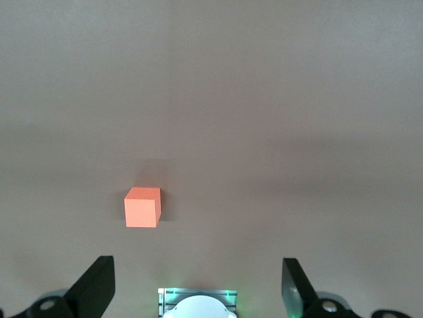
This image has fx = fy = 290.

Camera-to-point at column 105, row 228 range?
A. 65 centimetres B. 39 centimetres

A.

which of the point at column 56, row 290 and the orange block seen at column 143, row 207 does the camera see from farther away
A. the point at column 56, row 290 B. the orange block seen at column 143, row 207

A.

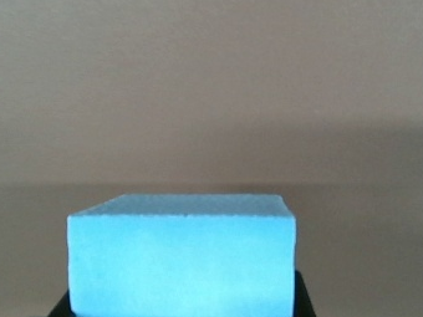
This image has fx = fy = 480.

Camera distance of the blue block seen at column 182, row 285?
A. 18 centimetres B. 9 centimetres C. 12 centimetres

C.

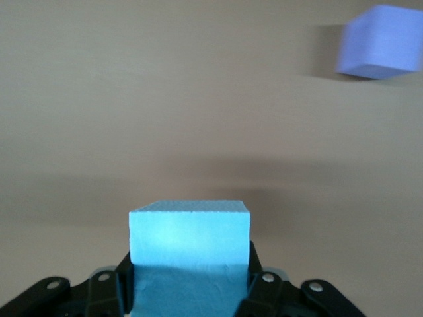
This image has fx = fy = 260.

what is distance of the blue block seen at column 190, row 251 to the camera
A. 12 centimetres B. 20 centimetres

A.

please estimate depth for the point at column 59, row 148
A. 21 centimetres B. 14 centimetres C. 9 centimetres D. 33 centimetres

D.

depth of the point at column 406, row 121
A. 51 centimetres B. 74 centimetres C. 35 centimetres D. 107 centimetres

C.

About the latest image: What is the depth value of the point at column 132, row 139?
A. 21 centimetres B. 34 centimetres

B.

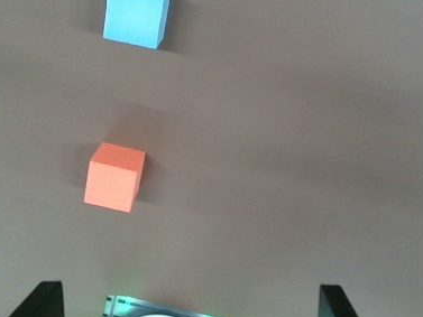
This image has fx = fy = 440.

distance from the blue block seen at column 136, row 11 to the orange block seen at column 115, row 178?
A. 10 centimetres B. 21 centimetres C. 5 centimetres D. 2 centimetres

B.

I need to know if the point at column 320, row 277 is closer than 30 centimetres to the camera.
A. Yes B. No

B.

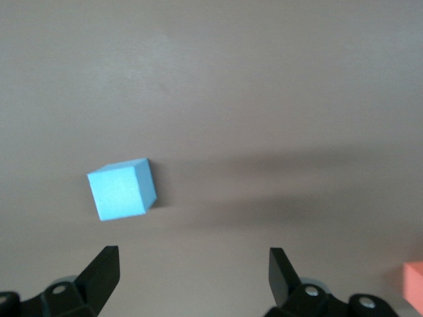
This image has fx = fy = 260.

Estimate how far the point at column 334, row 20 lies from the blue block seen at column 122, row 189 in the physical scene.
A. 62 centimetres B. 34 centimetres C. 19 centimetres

B.

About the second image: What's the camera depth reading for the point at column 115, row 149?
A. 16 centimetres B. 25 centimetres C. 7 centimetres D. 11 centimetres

B.

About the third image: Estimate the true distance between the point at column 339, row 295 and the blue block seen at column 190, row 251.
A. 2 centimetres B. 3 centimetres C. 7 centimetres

C.

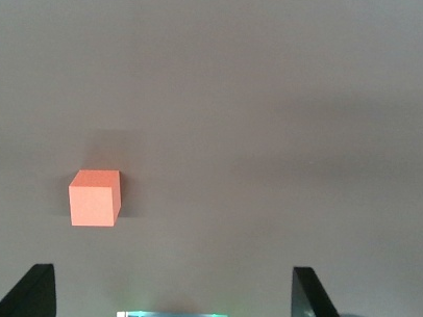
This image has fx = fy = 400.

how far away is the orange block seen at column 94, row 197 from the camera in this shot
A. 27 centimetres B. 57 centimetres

B.

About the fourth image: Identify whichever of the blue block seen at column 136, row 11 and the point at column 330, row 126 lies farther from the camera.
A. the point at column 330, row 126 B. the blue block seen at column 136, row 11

A.

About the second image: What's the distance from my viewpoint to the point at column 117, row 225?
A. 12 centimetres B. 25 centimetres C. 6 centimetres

A.

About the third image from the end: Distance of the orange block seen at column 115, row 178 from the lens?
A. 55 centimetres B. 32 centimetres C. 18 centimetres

A.

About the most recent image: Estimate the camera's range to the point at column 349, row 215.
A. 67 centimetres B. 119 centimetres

A.

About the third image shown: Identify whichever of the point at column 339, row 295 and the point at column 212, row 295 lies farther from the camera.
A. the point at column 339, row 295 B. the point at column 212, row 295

B.

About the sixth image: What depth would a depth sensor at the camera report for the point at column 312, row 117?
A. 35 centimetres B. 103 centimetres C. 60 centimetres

C.

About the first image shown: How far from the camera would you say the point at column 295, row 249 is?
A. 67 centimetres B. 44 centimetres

A.

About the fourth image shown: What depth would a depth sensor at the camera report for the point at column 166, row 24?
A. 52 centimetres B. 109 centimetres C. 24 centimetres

A.

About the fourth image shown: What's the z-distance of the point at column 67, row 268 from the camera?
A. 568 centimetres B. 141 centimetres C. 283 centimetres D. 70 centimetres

D.

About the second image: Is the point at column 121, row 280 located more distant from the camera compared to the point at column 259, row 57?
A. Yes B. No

B.

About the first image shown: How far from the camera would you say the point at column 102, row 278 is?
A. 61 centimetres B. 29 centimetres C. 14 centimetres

C.

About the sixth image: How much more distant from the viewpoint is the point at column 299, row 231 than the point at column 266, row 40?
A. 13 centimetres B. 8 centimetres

A.

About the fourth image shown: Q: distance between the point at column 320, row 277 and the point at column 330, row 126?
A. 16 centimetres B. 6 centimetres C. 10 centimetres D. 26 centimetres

D.

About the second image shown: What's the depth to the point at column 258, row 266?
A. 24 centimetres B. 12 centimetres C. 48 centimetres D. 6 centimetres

B.

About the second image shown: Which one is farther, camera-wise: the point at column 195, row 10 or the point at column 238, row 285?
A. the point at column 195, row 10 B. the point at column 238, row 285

A.

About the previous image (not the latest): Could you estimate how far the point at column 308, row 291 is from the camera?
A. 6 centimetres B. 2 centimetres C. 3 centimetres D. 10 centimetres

D.

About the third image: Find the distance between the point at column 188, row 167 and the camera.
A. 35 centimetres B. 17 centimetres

A.

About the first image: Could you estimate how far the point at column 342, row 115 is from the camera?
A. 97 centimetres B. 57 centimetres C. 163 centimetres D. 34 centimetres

B.

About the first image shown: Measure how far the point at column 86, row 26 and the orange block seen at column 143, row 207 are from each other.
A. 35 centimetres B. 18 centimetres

A.

